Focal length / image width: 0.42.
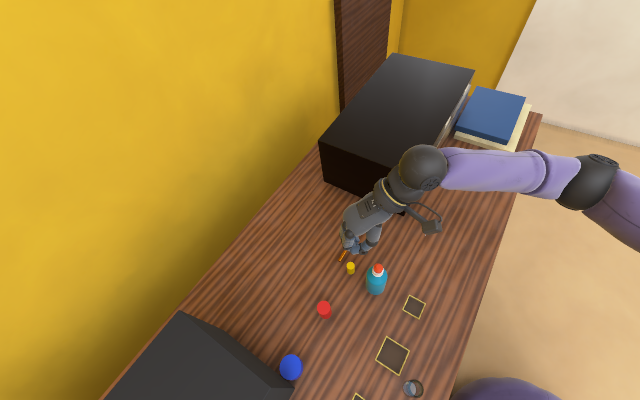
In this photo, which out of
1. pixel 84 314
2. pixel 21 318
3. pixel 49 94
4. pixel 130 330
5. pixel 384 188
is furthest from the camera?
pixel 130 330

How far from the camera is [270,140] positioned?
1.35 meters

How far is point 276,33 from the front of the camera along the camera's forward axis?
3.619ft

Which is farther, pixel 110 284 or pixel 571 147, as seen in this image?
pixel 571 147

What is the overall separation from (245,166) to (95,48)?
67.5 centimetres

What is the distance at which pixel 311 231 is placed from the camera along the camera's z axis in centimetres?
88.6

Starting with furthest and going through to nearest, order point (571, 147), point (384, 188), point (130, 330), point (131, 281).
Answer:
point (571, 147) > point (130, 330) > point (131, 281) > point (384, 188)

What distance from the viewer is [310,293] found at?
77.7 cm

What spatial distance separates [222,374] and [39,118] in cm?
67.1

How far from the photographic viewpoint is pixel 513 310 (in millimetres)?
1383

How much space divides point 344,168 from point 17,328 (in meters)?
0.99

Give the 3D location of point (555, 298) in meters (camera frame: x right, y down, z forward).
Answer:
(1.172, 0.490, 1.393)

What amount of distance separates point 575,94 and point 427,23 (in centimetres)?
108.4

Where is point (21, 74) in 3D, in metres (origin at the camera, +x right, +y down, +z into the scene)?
(-0.604, -0.254, 0.566)

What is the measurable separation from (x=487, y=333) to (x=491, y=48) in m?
1.82

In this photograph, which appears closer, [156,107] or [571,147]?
[156,107]

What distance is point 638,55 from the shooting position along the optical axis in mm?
1534

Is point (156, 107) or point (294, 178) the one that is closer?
point (156, 107)

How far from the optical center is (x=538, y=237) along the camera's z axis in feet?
5.17

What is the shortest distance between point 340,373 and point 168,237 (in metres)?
0.78

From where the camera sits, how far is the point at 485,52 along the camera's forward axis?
77.45 inches

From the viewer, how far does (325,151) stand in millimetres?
849

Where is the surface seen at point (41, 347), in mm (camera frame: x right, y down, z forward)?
(-816, 432, 820)
